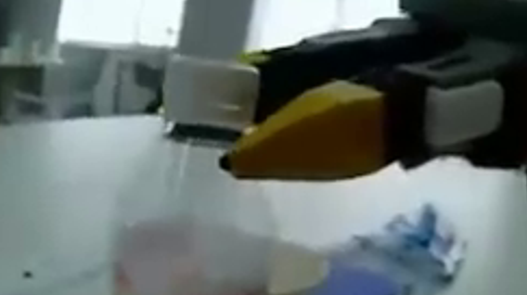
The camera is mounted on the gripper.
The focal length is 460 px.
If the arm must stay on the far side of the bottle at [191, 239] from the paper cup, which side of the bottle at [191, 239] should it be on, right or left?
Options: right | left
left
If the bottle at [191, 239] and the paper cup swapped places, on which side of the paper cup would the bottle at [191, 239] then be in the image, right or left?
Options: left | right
right
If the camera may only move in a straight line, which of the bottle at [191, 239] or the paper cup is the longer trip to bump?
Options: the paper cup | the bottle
the paper cup
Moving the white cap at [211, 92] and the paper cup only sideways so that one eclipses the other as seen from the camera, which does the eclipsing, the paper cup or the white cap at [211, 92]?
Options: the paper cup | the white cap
the white cap
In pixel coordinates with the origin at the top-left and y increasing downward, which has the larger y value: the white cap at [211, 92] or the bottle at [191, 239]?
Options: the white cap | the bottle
the bottle
